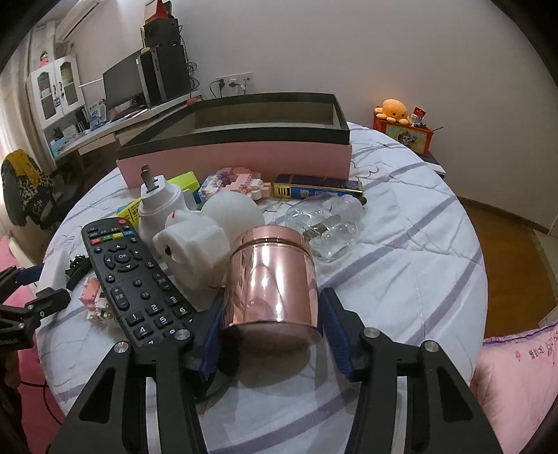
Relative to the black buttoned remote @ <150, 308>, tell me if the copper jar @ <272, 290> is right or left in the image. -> right
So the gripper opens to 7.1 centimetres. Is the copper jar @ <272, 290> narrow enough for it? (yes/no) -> yes
